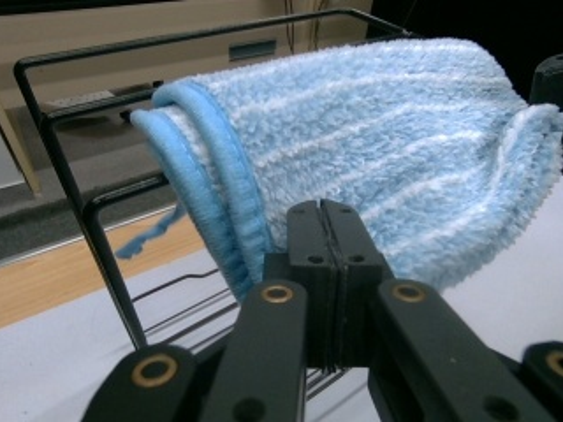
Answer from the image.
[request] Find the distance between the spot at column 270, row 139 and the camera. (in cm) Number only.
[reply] 10.5
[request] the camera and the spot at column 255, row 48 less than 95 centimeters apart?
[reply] no
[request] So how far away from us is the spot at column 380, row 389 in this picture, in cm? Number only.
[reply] 7.2
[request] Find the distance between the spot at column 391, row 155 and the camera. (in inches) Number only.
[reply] 4.8
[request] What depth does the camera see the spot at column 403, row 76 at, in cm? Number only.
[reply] 14.7
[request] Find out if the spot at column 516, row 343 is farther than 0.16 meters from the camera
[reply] yes
